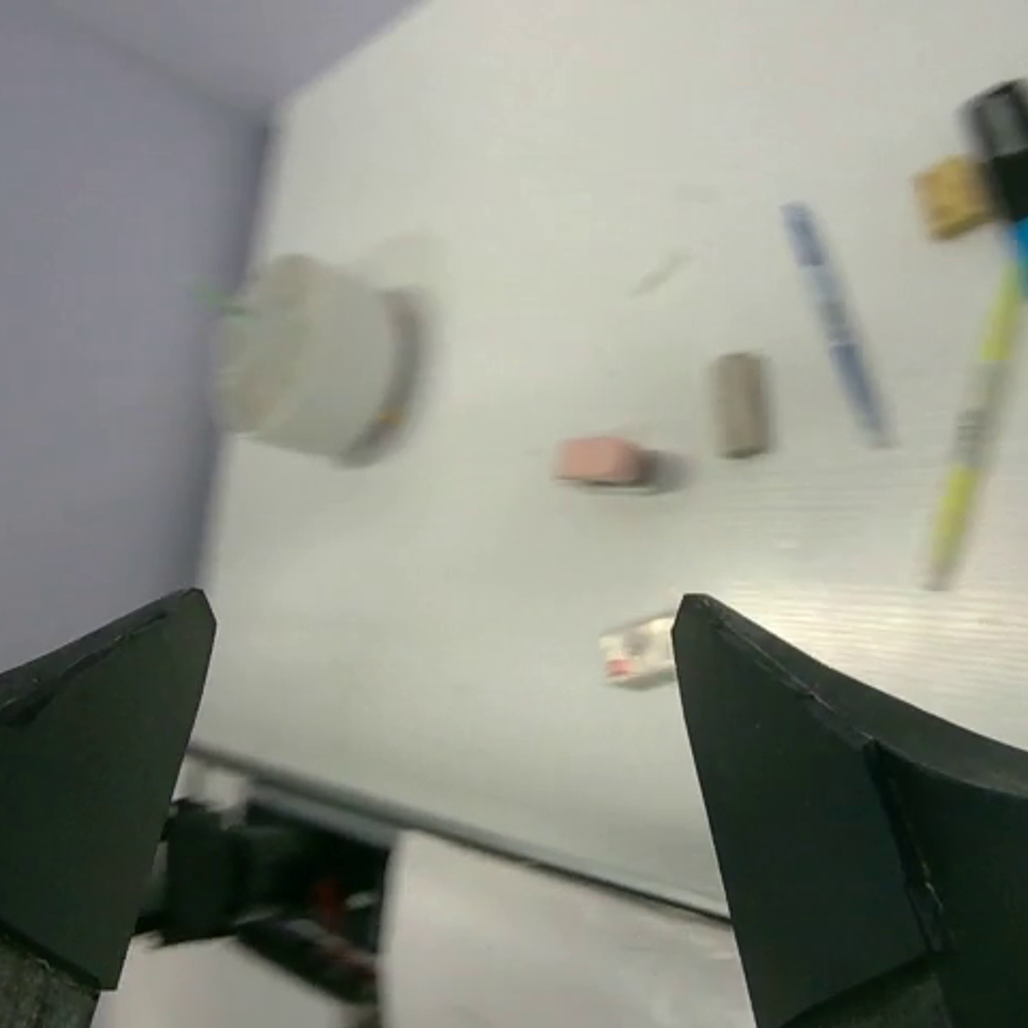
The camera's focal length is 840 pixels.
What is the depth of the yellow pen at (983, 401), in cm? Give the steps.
Physical size ≈ 14.1 cm
Endpoints: (930, 587), (1021, 270)
Apparent size = √((1021 - 930)² + (587 - 270)²) = 330 px
Distance = focal length · physical size / apparent size = 840 · 14.1 / 330 = 35.9 cm
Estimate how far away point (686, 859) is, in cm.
41.1
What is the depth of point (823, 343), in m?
0.415
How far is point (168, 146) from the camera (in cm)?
90.8
